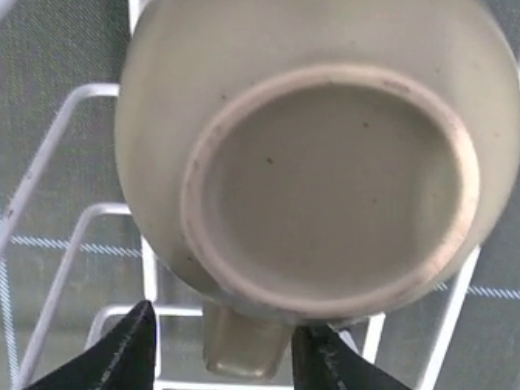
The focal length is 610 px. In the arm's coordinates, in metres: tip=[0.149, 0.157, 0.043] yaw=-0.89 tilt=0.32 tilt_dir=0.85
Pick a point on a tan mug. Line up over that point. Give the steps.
Tan mug: at (319, 115)
Where the gripper would land: (231, 244)
Gap right in the picture ≈ 0.015 m
Gap up in the picture ≈ 0.068 m
Picture right, in the arm's axes = (cos(yaw), sin(yaw)) = (cos(-0.89), sin(-0.89)) = (0.629, -0.777)
Picture up, in the arm's axes = (-sin(yaw), cos(yaw)) = (0.777, 0.629)
Move = gap right × picture right + gap up × picture up = 0.015 × (0.629, -0.777) + 0.068 × (0.777, 0.629) = (0.062, 0.031) m
New position = tip + move = (0.149, 0.157) + (0.062, 0.031) = (0.211, 0.188) m
Length of the move = √(0.062² + 0.031²) = 0.069 m
Lined up before the move (within 0.02 m)? 0.069 ≥ 0.02, so no
